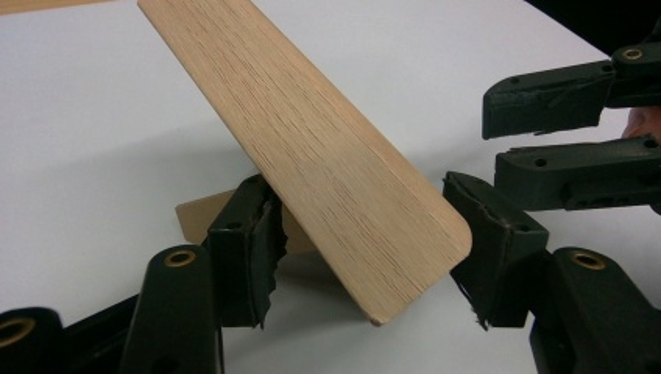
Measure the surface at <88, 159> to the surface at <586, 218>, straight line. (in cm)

33.3 centimeters.

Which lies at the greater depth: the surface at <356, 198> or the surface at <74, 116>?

The surface at <74, 116>.

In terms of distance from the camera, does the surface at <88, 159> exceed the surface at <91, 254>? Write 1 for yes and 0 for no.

1

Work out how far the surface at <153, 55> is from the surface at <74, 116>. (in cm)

7.6 centimeters.

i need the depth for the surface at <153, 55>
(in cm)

25.6 centimeters.

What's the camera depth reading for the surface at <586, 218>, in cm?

24.1 centimeters.

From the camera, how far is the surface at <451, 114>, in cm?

27.8 centimeters.

